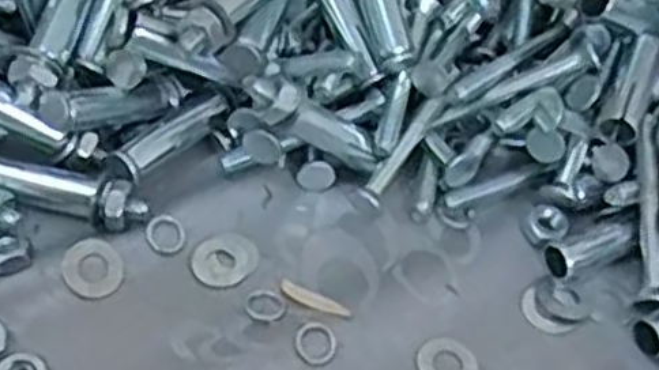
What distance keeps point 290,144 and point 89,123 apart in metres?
0.061

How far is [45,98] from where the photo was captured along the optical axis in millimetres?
270

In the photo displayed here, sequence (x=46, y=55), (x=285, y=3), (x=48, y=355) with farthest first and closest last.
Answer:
(x=285, y=3) → (x=46, y=55) → (x=48, y=355)

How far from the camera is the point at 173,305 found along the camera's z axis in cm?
26.2

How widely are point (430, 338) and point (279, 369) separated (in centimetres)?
4.4

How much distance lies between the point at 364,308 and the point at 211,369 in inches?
1.83

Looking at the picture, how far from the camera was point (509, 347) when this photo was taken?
0.889 ft

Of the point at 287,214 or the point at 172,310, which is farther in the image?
the point at 287,214

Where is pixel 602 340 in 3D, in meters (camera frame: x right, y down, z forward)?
(0.078, 0.044, 0.278)

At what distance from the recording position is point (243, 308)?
0.871 ft

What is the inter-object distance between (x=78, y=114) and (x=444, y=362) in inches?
4.91

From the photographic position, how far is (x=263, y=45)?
0.282 metres

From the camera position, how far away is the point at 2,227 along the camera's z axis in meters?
0.261

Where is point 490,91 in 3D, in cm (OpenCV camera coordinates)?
(5.0, -2.9, 30.1)

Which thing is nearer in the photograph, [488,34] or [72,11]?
[72,11]

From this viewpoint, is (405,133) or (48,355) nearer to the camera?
(48,355)

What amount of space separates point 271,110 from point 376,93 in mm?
48

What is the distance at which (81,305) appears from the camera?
25.6 centimetres

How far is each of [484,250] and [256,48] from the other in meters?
0.090

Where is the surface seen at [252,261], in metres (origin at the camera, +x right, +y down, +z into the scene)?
(-0.022, 0.022, 0.276)

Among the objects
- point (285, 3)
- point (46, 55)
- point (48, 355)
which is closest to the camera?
point (48, 355)

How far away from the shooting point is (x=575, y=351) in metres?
0.273

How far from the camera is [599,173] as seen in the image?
1.007 ft
